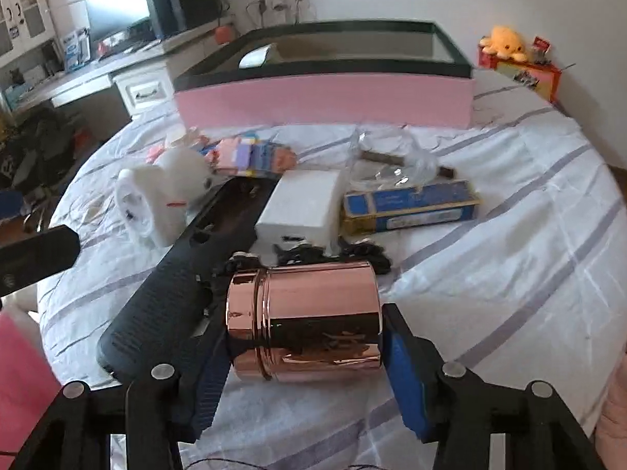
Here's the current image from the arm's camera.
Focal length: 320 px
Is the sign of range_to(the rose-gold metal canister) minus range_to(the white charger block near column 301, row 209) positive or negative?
negative
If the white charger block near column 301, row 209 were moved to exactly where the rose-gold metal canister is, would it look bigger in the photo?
yes
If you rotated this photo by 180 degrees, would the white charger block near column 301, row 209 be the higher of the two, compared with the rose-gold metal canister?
no
